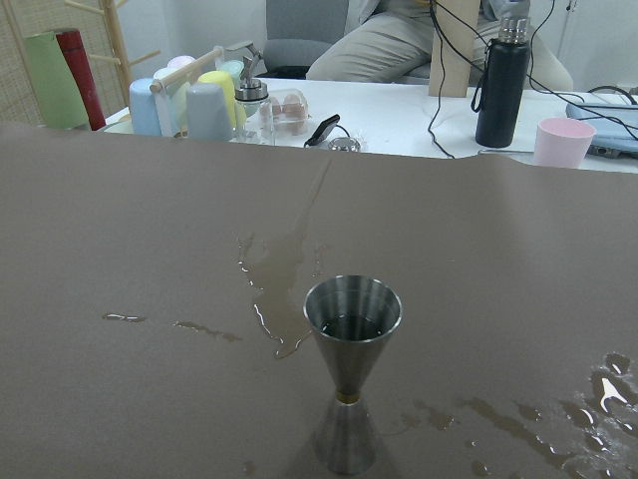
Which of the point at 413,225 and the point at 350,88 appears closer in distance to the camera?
the point at 413,225

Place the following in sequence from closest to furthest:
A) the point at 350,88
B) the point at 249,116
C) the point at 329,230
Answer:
the point at 329,230, the point at 249,116, the point at 350,88

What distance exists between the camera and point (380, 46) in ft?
4.54

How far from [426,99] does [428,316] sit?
2.920 feet

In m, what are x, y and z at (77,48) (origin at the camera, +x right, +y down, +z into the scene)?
(-0.425, -0.340, 0.811)

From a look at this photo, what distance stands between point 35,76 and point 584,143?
2.797 feet

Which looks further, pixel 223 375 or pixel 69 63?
pixel 69 63

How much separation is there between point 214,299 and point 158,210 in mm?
183

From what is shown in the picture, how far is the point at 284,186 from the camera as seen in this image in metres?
0.57

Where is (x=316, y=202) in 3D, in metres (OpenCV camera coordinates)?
(-0.004, -0.047, 0.540)

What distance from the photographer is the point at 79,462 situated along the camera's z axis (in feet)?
0.93

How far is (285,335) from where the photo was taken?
367mm

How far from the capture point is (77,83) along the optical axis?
818mm

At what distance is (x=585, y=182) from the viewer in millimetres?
559

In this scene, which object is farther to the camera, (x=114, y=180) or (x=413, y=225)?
(x=114, y=180)

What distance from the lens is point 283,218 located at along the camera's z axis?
0.51 m

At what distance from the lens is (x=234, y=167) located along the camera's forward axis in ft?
2.04

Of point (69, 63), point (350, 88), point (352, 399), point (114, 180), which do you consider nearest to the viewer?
point (352, 399)

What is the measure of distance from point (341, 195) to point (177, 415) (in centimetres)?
32.1

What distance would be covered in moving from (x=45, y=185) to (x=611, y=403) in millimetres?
642

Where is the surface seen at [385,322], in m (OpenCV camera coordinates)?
(0.033, 0.040, 0.232)

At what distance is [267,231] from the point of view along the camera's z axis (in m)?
0.49

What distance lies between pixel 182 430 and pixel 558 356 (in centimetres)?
27.1
